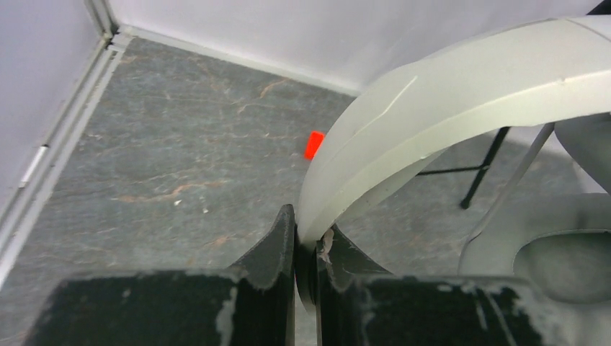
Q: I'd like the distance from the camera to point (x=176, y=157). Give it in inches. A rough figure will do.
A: 21 in
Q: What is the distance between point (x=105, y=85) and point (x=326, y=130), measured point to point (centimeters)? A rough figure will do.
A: 42 cm
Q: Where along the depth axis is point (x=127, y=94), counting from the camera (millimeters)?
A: 569 mm
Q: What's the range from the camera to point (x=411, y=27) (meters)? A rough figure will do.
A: 0.57 m
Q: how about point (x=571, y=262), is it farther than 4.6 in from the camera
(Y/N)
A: Y
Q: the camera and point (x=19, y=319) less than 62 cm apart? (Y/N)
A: Y
